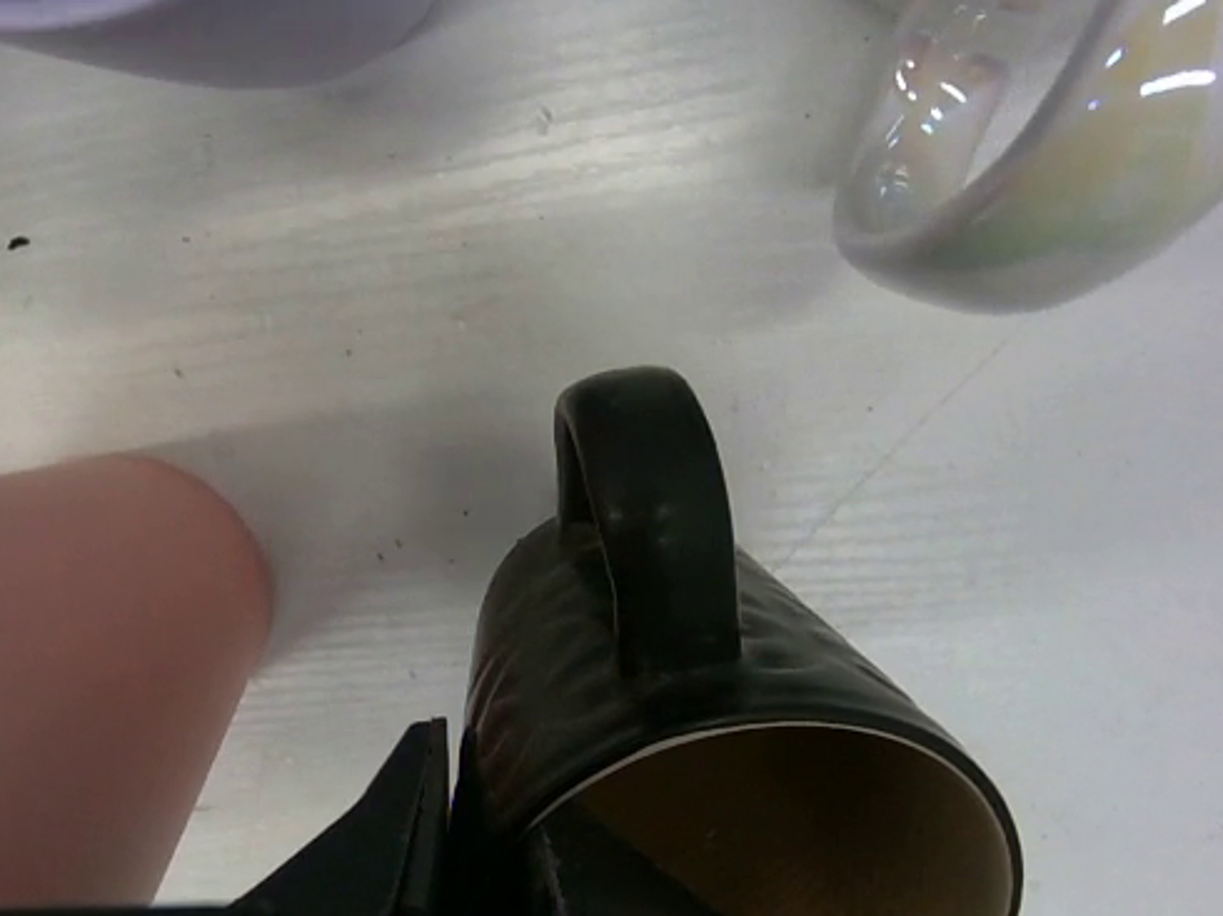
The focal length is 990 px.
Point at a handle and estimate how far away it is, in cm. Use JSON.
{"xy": [635, 443], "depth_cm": 10.9}
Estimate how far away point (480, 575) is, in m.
0.20
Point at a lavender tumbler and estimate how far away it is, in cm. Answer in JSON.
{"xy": [193, 31], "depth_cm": 9.4}
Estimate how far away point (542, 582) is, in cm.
14.7
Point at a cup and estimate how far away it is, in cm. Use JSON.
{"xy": [1057, 123], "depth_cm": 8.5}
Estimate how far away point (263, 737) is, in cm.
22.2
